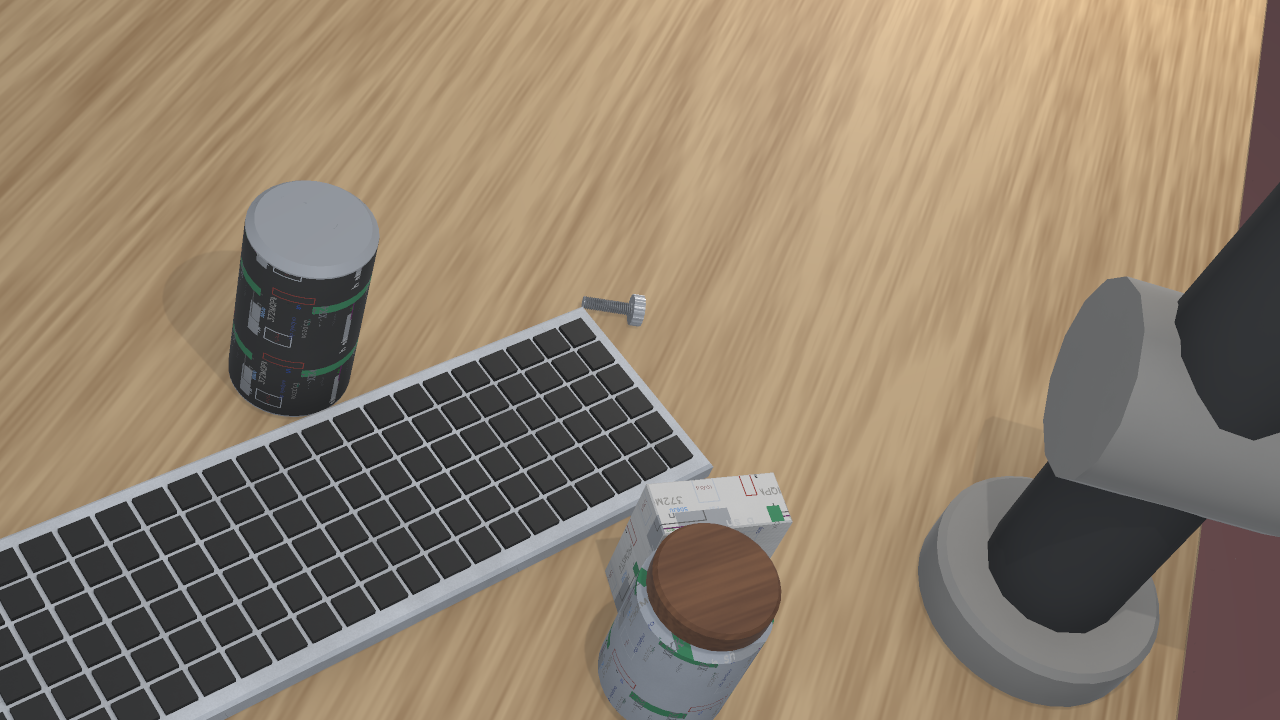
[request] From the camera's point of view, is the keyboard at pixel (329, 531) more than 100 centimeters away? Yes or no?
[reply] No
[request] I'd like to know which is nearer the camera: the bolt at pixel (618, 307) or the jar at pixel (689, 625).
[reply] The jar
[request] Compare the can at pixel (301, 296) with the spot at pixel (957, 507): which one is closer to the camera?
[reply] The can at pixel (301, 296)
[request] Roughly how much farther back than the spot at pixel (1126, 302) is the spot at pixel (603, 389)?
[reply] ~15.7 centimeters
